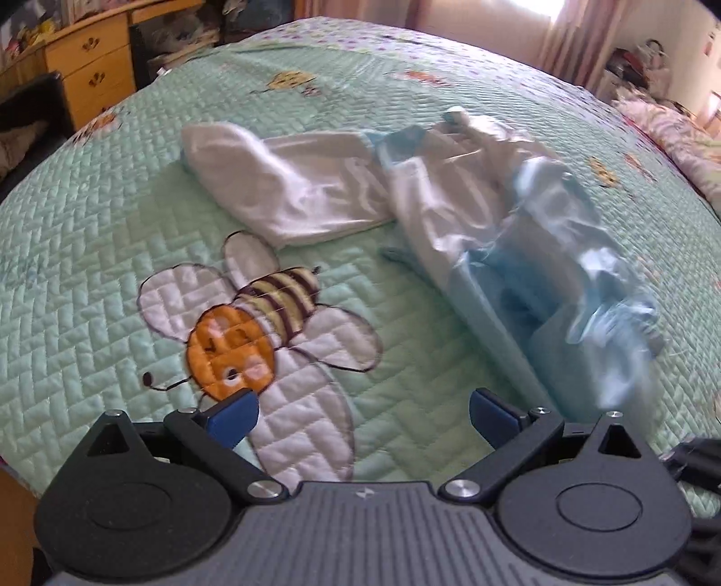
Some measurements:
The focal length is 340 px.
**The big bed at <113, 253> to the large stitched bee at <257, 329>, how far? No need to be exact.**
156 mm

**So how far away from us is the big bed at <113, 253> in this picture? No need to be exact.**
221 mm

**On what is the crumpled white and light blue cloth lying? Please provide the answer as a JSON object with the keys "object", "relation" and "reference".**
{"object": "white and light blue cloth", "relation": "on", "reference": "bed"}

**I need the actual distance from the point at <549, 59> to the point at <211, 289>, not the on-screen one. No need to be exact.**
2585 mm

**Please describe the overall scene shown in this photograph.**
The photograph shows a bedroom with a large bed covered by a pale green quilted spread decorated with bees. A crumpled white and light blue cloth lies across the bed, and a dark gripper with blue tips is visible in the foreground. Wooden drawers and curtains can be seen in the background.

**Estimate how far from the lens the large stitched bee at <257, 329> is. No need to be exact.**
203 mm

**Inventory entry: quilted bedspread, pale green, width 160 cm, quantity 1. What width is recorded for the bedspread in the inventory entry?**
The recorded width of the bedspread is 160 cm.

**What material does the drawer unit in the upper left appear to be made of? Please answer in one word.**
Wood

